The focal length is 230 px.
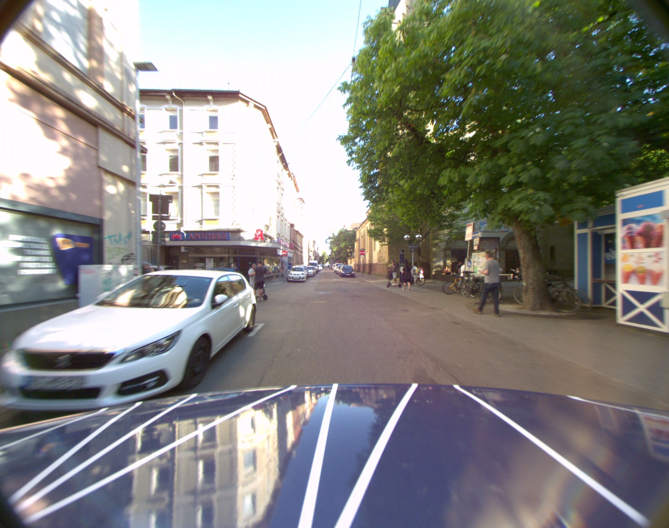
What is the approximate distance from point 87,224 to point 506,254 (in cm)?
2928

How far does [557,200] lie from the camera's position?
5.72 metres

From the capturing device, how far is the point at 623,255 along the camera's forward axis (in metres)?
5.11

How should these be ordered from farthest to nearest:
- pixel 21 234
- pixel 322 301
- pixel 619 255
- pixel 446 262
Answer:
pixel 446 262 > pixel 322 301 > pixel 619 255 > pixel 21 234

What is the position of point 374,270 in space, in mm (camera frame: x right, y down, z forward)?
(5431, 480, 33101)

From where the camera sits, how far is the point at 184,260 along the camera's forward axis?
61.0 feet

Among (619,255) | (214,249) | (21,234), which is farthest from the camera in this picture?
(214,249)

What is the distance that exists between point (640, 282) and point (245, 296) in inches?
333

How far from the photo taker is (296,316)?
7.75 m

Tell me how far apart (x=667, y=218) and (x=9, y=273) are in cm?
1222

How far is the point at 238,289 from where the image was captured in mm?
5194

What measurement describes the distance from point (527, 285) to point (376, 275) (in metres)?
21.5

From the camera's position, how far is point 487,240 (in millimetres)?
23428

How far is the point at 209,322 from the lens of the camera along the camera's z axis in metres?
3.60

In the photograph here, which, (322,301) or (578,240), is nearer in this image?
(578,240)

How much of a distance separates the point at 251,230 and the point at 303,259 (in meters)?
34.0

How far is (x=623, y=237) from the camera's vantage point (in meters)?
5.11

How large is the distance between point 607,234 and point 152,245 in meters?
14.8

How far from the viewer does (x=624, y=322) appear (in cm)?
510

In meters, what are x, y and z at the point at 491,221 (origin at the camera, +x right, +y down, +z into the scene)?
(4.49, -1.30, 6.79)

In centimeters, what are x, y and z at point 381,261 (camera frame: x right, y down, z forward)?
(524, -62, 2711)

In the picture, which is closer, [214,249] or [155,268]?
[155,268]

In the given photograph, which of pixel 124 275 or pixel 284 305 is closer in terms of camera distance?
pixel 124 275
